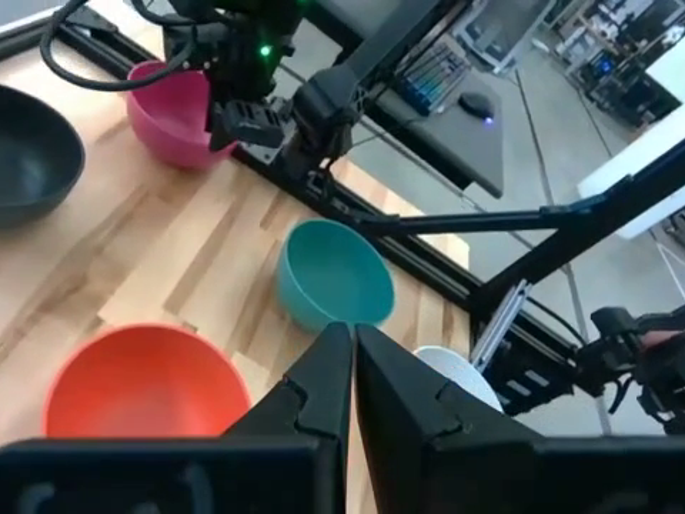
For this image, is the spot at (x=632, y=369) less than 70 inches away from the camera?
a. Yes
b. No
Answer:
a. Yes
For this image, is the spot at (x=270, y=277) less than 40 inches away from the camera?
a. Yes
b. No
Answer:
a. Yes
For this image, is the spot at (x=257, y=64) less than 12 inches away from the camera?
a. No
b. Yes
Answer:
a. No
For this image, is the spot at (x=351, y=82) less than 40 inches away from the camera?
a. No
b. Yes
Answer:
b. Yes
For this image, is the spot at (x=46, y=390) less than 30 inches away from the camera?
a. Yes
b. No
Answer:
a. Yes
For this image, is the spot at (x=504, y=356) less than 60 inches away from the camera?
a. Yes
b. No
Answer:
a. Yes
